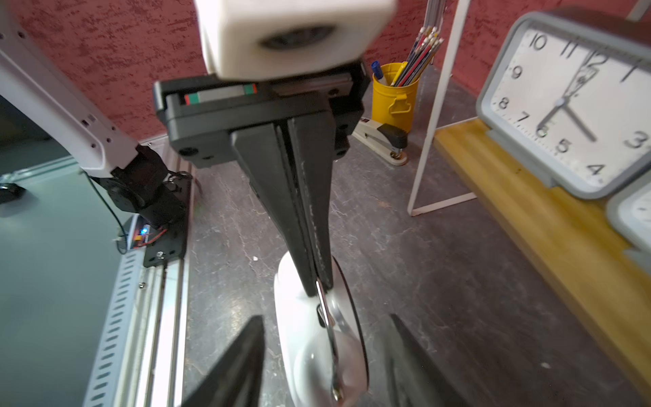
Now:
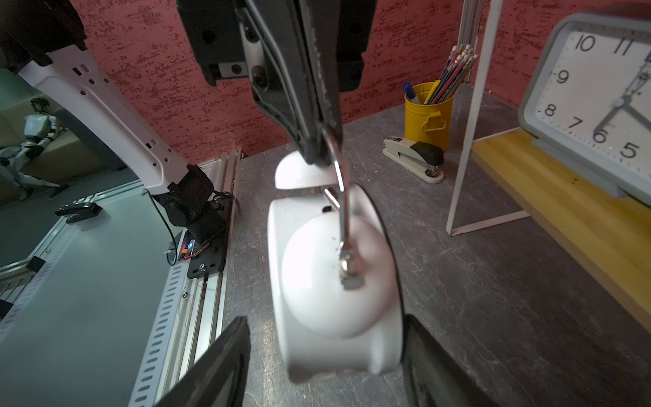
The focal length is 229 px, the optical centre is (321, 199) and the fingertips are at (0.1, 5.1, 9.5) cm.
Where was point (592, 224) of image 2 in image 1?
[529, 210]
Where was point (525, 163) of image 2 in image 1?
[478, 153]
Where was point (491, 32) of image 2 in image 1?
[460, 22]
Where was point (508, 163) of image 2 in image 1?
[465, 151]
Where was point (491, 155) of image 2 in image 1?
[450, 143]
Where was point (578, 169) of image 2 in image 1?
[522, 160]
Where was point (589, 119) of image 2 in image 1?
[535, 115]
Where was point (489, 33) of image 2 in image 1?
[458, 23]
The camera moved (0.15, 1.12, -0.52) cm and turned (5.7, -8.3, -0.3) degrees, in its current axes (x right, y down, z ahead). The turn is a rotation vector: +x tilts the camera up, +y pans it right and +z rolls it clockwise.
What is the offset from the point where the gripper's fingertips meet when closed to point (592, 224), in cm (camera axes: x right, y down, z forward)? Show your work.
In image 1: (529, 210)
Lens distortion: small, but non-square pixels can throw off triangulation
Depth by eye ≈ 17.6 cm
Right of the camera ≈ 21.0 cm
Down from the camera ≈ 1.8 cm
Offset = (right, down, depth) - fingertips = (21.0, 1.8, 17.6) - (0.1, 5.1, 9.5) = (20.9, -3.3, 8.1) cm
Would the fingertips close on that exact spot? no
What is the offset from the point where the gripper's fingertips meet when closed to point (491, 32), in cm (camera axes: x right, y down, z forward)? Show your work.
In image 1: (460, 22)
Lens distortion: small
With the camera's turn undone = (460, 22) rotated by (-5.7, 8.3, 0.3) degrees = (498, 41)
Shift in y = 41 - 32 = 9 px, too small to triangulate
Depth by eye ≈ 18.5 cm
Right of the camera ≈ 13.8 cm
Down from the camera ≈ -12.6 cm
Offset = (right, down, depth) - fingertips = (13.8, -12.6, 18.5) - (0.1, 5.1, 9.5) = (13.7, -17.7, 9.0) cm
Would the fingertips close on that exact spot? no
